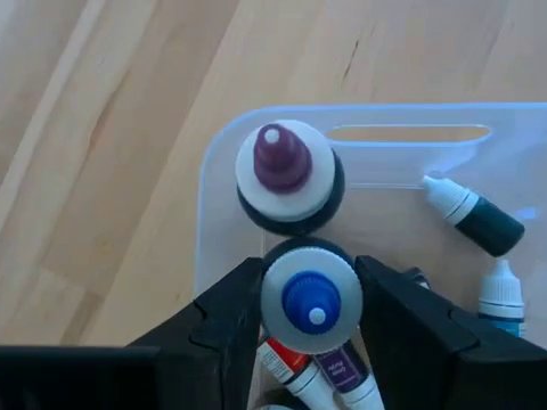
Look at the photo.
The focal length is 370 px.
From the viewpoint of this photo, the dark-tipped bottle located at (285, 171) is ten centimetres away.
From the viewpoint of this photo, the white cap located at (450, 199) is seventeen centimetres away.
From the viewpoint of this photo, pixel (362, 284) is nine centimetres away.
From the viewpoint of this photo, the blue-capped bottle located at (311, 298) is nine centimetres away.
